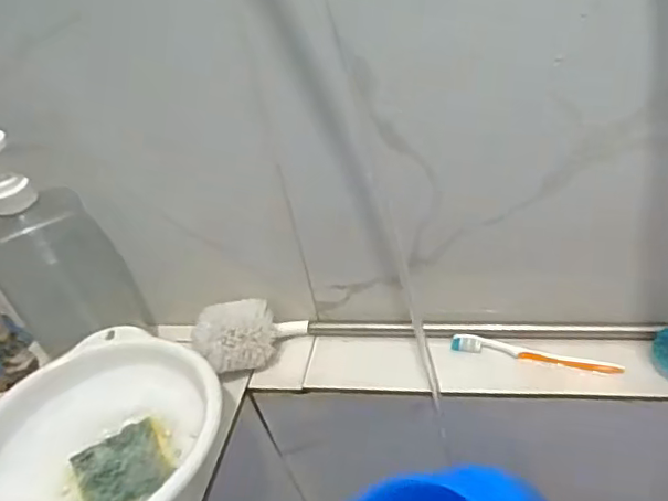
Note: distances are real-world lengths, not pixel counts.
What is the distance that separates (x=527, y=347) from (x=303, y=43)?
1.221 ft

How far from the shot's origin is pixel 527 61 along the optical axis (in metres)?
0.475

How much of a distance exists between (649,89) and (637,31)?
0.052 meters

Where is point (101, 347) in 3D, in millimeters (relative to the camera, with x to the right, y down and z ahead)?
(-209, 88, 645)

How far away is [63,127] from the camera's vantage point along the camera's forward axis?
24.20 inches

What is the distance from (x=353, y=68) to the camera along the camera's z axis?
513mm

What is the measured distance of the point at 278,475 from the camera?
723 mm

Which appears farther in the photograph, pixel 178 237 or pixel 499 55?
pixel 178 237

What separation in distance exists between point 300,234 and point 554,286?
278 mm

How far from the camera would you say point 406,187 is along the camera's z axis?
0.572m

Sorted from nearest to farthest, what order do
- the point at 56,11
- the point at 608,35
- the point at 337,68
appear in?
the point at 608,35, the point at 337,68, the point at 56,11

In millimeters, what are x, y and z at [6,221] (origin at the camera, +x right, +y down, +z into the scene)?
(-267, -26, 590)

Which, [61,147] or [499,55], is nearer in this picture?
[499,55]

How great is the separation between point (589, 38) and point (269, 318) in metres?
0.418

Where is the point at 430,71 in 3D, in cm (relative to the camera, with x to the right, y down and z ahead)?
(8.0, -14.8, 50.5)

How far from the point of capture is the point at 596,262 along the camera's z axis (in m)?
0.634

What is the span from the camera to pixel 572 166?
52.2 centimetres

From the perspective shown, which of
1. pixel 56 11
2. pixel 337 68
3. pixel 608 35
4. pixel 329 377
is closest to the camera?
pixel 608 35

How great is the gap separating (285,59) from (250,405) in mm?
364

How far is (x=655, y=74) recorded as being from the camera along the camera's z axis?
45.2 centimetres

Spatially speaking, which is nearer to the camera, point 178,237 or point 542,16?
point 542,16

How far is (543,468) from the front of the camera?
73.5 cm

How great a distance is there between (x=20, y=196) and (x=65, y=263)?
77 mm
